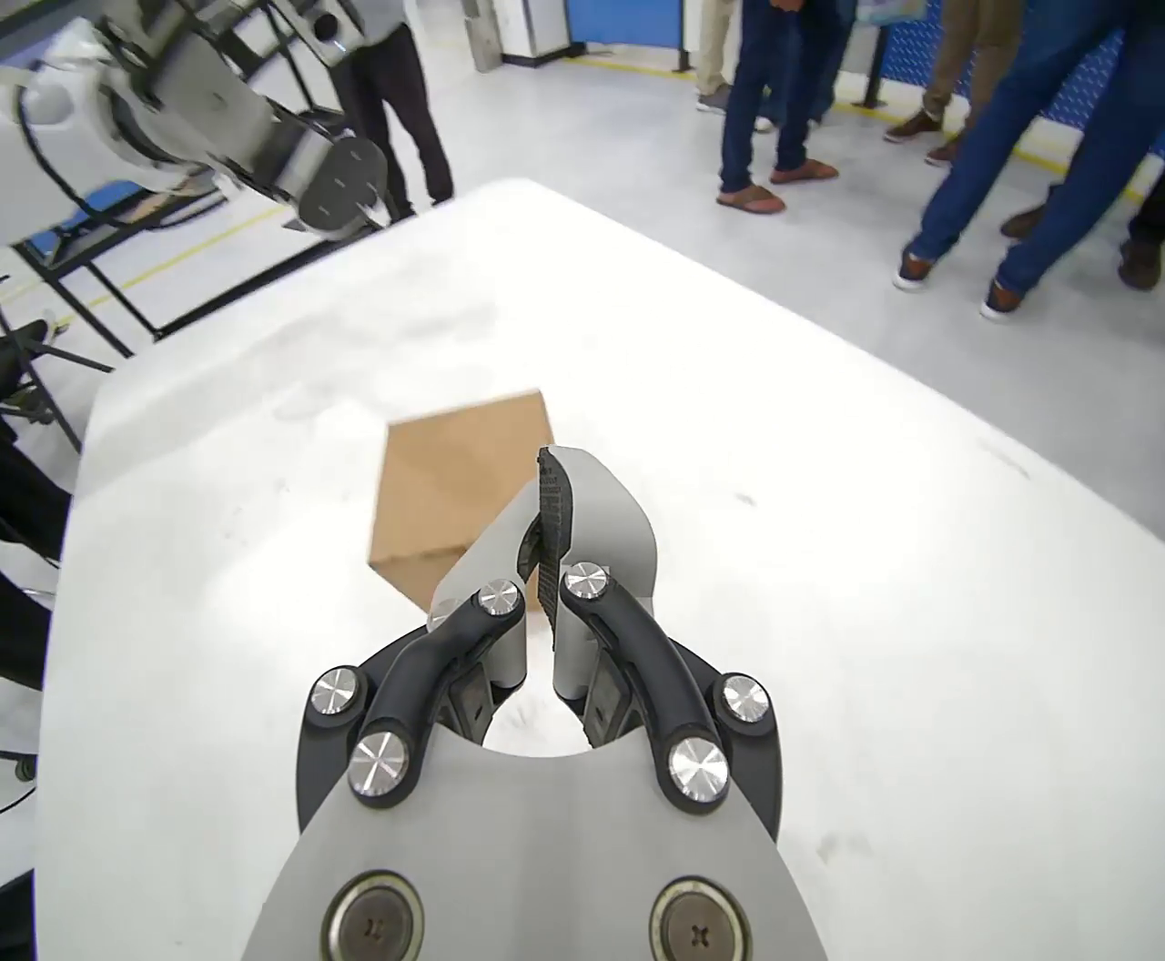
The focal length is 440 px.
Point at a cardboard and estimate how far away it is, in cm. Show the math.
Position in the image: (450, 471)
Endpoints: (371, 565), (503, 399)
Apparent span = √((503 - 371)² + (565 - 399)²) = 212 px
Real span ≈ 9.4 cm
Depth = focal length × real span / apparent span = 440 × 9.4 / 212 = 19.5 cm
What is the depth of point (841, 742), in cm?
17.7
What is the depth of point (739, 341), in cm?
32.7
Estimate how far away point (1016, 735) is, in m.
0.16
